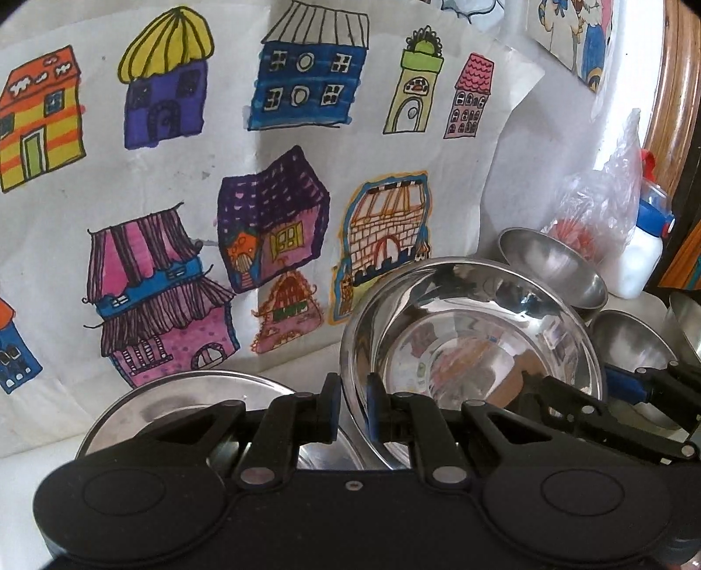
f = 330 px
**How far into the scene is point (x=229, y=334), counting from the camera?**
Roughly 182 mm.

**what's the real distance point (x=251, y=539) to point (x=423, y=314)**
Estimated: 172 mm.

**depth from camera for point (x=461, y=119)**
Roughly 186 mm.

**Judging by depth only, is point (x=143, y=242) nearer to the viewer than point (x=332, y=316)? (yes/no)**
yes

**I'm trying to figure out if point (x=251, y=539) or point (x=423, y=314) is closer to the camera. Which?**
Point (x=251, y=539) is nearer the lens.

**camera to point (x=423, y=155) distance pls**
Close to 189 mm.

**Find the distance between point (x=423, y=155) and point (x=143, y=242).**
It's about 165 mm.

